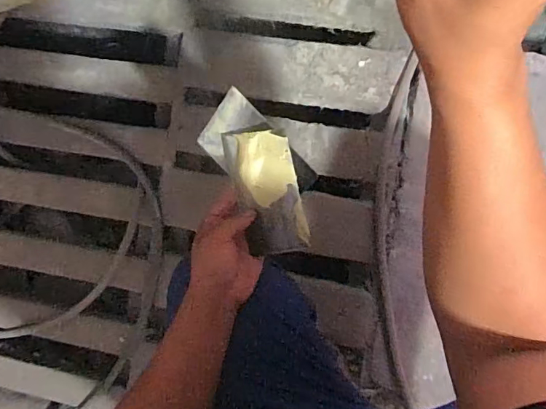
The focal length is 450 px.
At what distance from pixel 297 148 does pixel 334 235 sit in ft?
0.572

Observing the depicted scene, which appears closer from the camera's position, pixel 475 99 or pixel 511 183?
pixel 475 99

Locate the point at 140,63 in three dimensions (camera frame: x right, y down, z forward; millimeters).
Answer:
(-260, -276, 891)

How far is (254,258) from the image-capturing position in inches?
19.96

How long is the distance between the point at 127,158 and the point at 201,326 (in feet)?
1.716

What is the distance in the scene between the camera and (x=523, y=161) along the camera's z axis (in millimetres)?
266

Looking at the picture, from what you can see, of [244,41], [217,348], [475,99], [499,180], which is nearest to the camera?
[475,99]

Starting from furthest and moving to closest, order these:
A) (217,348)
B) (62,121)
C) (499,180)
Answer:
(62,121), (217,348), (499,180)

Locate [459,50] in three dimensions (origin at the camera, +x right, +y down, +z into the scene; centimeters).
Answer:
(8.9, -7.3, 21.7)

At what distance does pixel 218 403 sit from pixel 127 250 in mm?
469

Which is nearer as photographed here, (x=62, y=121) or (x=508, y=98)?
(x=508, y=98)

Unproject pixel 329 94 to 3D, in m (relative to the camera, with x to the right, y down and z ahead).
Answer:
(0.104, -0.201, 0.834)

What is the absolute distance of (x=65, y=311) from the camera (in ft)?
2.978

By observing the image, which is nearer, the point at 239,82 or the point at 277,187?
the point at 277,187

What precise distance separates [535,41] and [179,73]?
0.768 metres

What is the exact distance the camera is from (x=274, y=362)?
1.706 ft

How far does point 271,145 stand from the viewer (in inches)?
19.00

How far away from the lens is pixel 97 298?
0.895m

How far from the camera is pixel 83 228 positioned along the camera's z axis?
1.074 m

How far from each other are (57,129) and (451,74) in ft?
2.841

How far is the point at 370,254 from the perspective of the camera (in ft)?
2.724

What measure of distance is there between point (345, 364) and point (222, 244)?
1.576 ft

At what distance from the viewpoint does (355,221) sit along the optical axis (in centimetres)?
83.4
